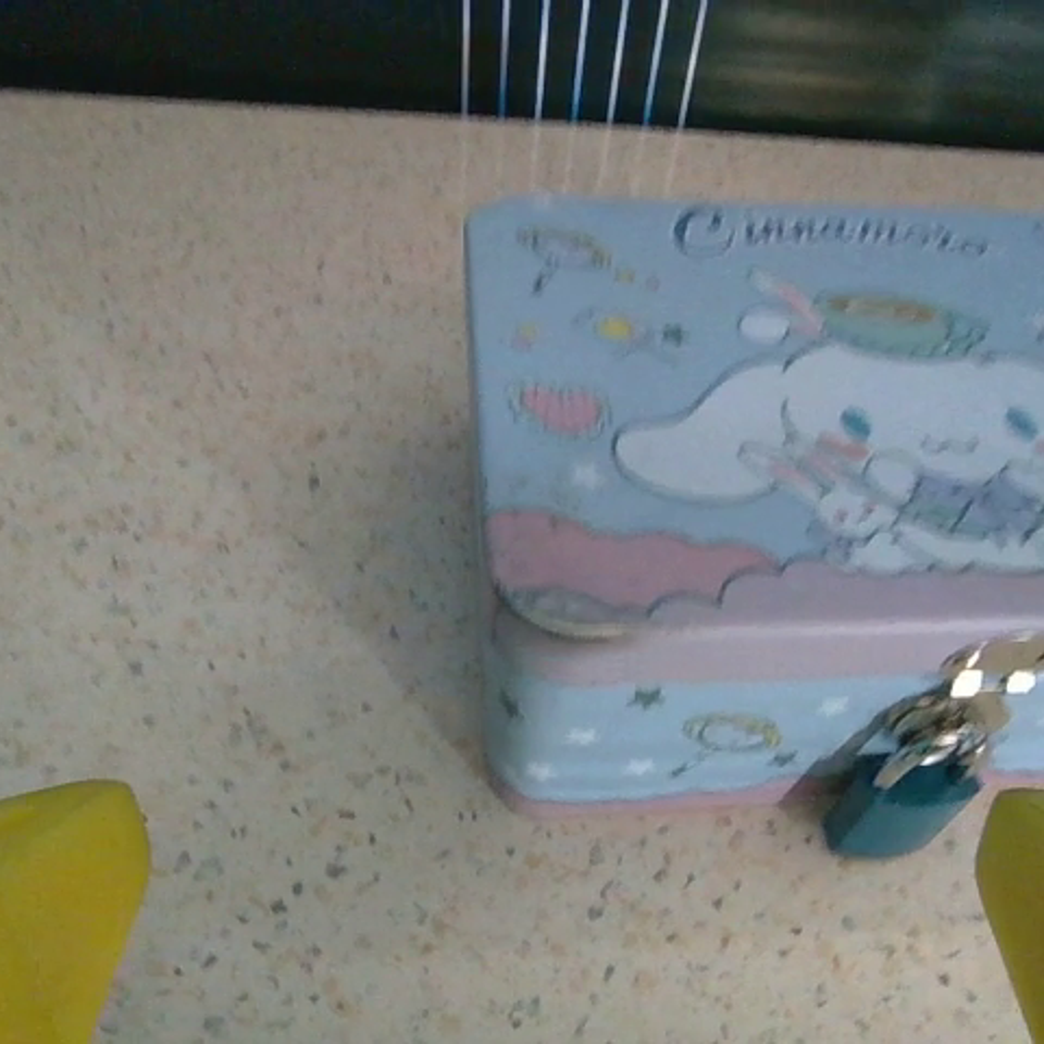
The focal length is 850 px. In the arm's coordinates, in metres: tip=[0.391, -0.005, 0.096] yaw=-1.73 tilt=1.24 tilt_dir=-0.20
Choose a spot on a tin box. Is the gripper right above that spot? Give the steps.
Tin box: at (810, 436)
Where the gripper would land: (512, 1027)
Error right in the image ~ 0.047 m
Error up in the image ~ 0.081 m
Image right, in the arm's axes = (cos(yaw), sin(yaw)) = (cos(-1.73), sin(-1.73)) = (-0.159, -0.987)
Image up, in the arm's axes = (-sin(yaw), cos(yaw)) = (0.987, -0.159)
Move = error right * image right + error up * image up = 0.047 * (-0.159, -0.987) + 0.081 * (0.987, -0.159) = (0.072, -0.059) m
New position = tip + move = (0.391, -0.005) + (0.072, -0.059) = (0.463, -0.064) m
Length of the move = sqrt(0.072**2 + (-0.059)**2) = 0.093 m
Lined up (within 0.02 m)? 0.093 >= 0.02, so no
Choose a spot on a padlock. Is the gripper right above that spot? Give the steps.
Padlock: at (897, 799)
Where the gripper would land: (512, 1027)
Error right in the image ~ 0.072 m
Error up in the image ~ 0.036 m
Image right, in the arm's axes = (cos(yaw), sin(yaw)) = (cos(-1.73), sin(-1.73)) = (-0.159, -0.987)
Image up, in the arm's axes = (-sin(yaw), cos(yaw)) = (0.987, -0.159)
Move = error right * image right + error up * image up = 0.072 * (-0.159, -0.987) + 0.036 * (0.987, -0.159) = (0.024, -0.077) m
New position = tip + move = (0.391, -0.005) + (0.024, -0.077) = (0.415, -0.082) m
Length of the move = sqrt(0.024**2 + (-0.077)**2) = 0.081 m
Lined up (within 0.02 m)? 0.081 >= 0.02, so no
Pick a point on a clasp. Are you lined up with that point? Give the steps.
Clasp: at (995, 664)
Where the gripper would land: (512, 1027)
Error right in the image ~ 0.075 m
Error up in the image ~ 0.042 m
Image right, in the arm's axes = (cos(yaw), sin(yaw)) = (cos(-1.73), sin(-1.73)) = (-0.159, -0.987)
Image up, in the arm's axes = (-sin(yaw), cos(yaw)) = (0.987, -0.159)
Move = error right * image right + error up * image up = 0.075 * (-0.159, -0.987) + 0.042 * (0.987, -0.159) = (0.030, -0.081) m
New position = tip + move = (0.391, -0.005) + (0.030, -0.081) = (0.421, -0.086) m
Length of the move = sqrt(0.030**2 + (-0.081)**2) = 0.086 m
Lined up (within 0.02 m)? 0.086 >= 0.02, so no
